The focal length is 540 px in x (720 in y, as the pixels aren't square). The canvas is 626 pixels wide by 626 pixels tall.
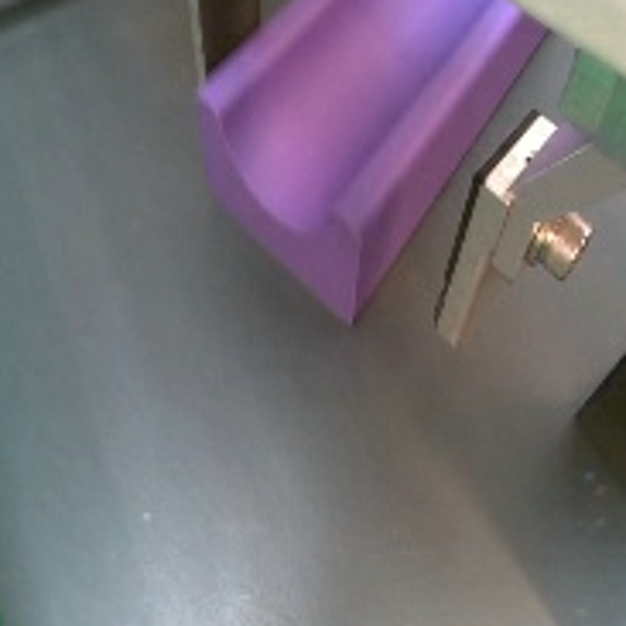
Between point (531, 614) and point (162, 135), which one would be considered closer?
point (531, 614)

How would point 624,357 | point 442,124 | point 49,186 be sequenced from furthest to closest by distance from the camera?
point 49,186, point 442,124, point 624,357

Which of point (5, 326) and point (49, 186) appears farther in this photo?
point (49, 186)

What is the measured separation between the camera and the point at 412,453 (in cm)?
14.5

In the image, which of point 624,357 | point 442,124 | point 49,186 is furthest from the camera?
point 49,186

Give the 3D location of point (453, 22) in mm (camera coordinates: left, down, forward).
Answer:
(-48, -74, 180)

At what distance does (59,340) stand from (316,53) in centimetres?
10.2

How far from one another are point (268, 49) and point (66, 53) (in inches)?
3.92

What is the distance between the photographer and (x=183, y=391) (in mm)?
150

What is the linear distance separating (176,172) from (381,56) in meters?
0.075

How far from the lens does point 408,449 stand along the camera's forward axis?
14.5cm

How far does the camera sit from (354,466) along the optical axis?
143mm

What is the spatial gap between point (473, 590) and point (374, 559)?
0.95 inches

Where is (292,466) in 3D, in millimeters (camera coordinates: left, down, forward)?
(5, 30, 142)

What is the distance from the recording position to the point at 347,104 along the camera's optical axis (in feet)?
0.538

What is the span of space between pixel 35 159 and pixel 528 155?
0.161 m

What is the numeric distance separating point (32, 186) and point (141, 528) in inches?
3.93

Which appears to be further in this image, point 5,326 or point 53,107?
point 53,107

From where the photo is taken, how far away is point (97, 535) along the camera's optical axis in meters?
0.134

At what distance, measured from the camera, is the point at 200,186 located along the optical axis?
7.06 inches

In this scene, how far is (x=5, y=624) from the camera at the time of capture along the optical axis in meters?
0.126

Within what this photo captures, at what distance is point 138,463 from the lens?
0.142 m

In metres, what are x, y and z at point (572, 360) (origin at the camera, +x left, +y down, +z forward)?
(-0.075, 0.010, 0.156)
